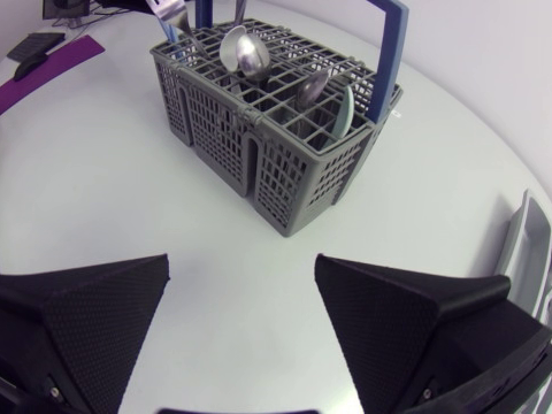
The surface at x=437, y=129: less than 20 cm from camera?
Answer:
No
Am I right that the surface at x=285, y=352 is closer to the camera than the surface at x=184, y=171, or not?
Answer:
Yes
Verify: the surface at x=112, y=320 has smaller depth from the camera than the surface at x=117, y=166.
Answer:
Yes
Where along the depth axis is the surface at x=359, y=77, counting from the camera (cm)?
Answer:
Approx. 21.3 cm
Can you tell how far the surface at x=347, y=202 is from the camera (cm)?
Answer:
Approx. 28.4 cm
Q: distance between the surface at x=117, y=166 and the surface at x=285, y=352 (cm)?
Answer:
Approx. 27.7 cm
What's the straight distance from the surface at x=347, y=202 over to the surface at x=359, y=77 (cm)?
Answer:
Approx. 13.4 cm
